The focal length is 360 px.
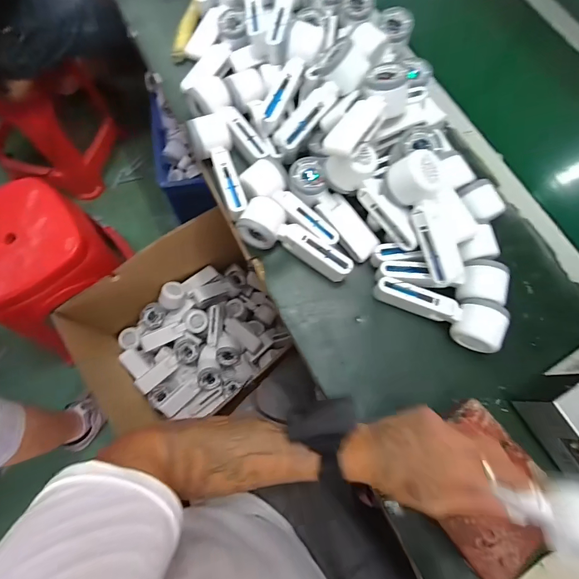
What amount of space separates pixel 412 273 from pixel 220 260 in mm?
620

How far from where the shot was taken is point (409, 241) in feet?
1.53

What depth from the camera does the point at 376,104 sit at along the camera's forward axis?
1.478ft

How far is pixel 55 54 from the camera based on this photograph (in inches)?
34.26

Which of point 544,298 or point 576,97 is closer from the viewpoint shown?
point 544,298

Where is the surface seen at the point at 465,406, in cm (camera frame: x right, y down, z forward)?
(21.0, 13.9, 44.0)

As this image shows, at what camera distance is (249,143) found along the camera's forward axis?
52.3 cm

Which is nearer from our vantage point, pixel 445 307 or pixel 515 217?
pixel 445 307

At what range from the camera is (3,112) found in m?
0.98

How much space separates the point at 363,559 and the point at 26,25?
1288 mm

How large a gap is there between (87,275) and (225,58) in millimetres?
567

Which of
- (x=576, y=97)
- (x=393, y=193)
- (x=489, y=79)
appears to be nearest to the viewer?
(x=393, y=193)

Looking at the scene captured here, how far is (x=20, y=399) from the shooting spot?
1015mm

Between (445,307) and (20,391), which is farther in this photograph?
(20,391)

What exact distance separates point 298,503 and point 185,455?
27.9cm

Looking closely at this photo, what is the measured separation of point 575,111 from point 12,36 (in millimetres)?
1285

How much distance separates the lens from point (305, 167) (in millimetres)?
508

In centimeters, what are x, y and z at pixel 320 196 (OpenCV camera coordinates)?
(4.4, -13.7, 51.6)

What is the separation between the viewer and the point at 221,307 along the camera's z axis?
90.1 centimetres

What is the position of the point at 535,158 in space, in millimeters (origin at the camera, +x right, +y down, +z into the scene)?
(657, -351, 960)

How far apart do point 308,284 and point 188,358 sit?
0.47 metres

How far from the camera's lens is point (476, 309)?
470 millimetres

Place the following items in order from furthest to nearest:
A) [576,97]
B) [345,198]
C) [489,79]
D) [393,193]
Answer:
1. [489,79]
2. [576,97]
3. [345,198]
4. [393,193]
